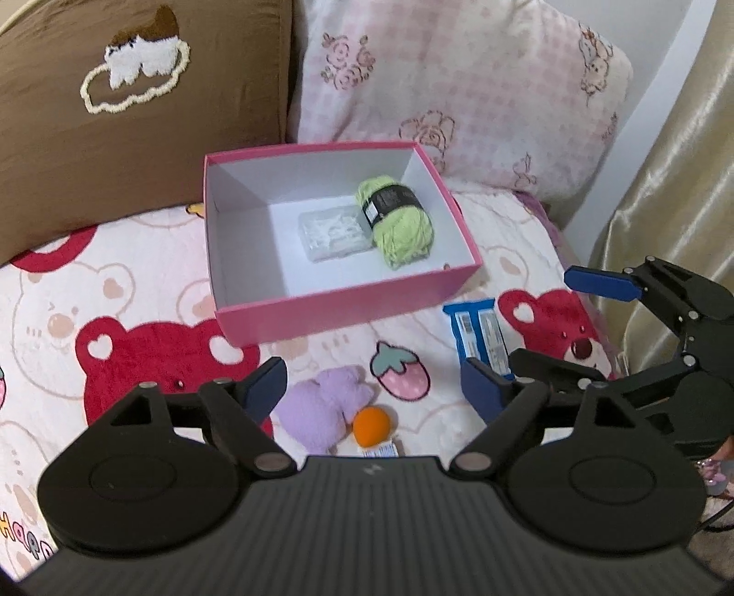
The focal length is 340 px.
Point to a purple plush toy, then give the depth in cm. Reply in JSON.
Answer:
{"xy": [321, 411], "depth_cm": 33.1}

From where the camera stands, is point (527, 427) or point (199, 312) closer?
point (527, 427)

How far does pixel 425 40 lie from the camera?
0.363m

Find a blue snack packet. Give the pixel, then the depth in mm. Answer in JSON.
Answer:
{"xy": [480, 337], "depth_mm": 435}

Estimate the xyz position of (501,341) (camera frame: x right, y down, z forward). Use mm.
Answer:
(178, 81, 439)

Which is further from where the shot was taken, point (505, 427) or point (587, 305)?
point (587, 305)

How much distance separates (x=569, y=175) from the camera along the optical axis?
0.596 meters

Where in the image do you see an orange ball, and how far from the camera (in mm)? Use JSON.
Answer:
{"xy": [372, 427], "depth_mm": 335}

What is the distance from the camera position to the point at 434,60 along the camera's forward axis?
1.280 feet

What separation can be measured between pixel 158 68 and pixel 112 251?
25.5 centimetres

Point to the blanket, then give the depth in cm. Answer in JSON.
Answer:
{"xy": [115, 321], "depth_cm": 34.1}

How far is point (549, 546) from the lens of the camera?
3.6cm

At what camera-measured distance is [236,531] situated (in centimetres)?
4.0

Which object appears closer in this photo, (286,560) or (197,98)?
(286,560)

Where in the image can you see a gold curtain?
[665, 161]

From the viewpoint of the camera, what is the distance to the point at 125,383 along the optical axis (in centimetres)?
31.2

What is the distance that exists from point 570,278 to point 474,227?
1.126ft

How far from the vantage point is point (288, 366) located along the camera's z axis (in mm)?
380

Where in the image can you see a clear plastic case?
[333,232]

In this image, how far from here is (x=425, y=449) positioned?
360 mm

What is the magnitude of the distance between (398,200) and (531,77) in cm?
30.4

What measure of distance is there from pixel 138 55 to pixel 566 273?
0.488 metres

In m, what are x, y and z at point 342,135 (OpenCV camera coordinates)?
(-0.040, -0.207, 0.453)
